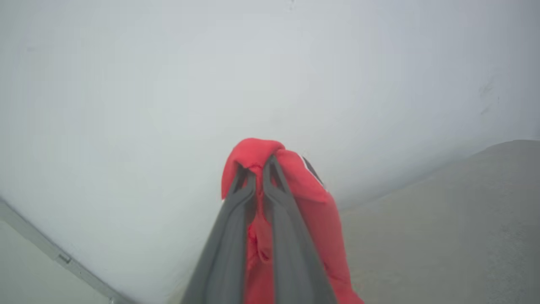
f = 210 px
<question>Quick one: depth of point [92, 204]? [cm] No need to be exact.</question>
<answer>49</answer>
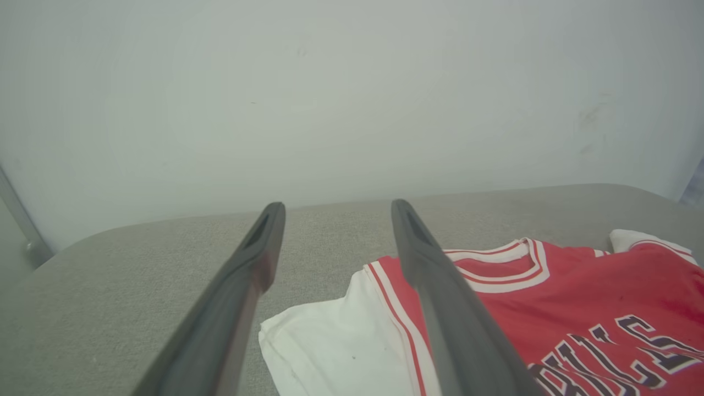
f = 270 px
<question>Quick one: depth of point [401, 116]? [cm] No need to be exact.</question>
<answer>60</answer>
